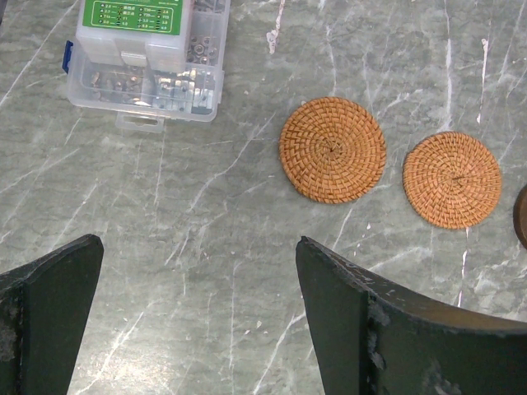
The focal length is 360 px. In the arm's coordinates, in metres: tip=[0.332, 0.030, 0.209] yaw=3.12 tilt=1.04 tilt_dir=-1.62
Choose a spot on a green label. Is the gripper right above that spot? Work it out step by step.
Green label: at (141, 16)
Going straight down, the gripper lands at: (195, 248)
Error right in the image ≈ -0.047 m
Error up in the image ≈ 0.176 m
Image right, in the arm's axes = (cos(yaw), sin(yaw)) = (cos(3.12), sin(3.12)) = (-1.000, 0.022)
Image up, in the arm's axes = (-sin(yaw), cos(yaw)) = (-0.022, -1.000)
Move = error right × image right + error up × image up = -0.047 × (-1.000, 0.022) + 0.176 × (-0.022, -1.000) = (0.043, -0.177) m
Goal = tip + move = (0.332, 0.030) + (0.043, -0.177) = (0.375, -0.147) m
Length of the move = √(0.043² + (-0.177)²) = 0.182 m
Lined up (within 0.02 m)? 0.182 ≥ 0.02, so no
